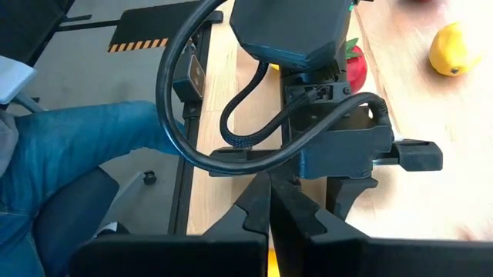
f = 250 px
Along the approach direction, how far must the gripper still advance to reach the yellow fruit at (x=456, y=50)? 7.7 in
How far off is the red tomato at (x=357, y=62) from whoever took this picture? 10.2 in
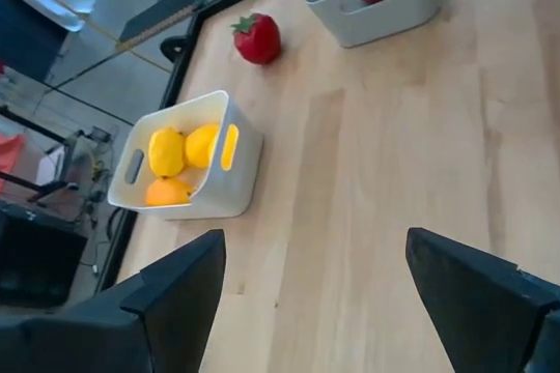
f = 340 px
Along the approach direction, how far must the gripper still advance to reach the white basket at (x=224, y=187)? 10.1 in
How far off is the orange fruit at (x=169, y=191) from whoever took this picture? 17.1 in
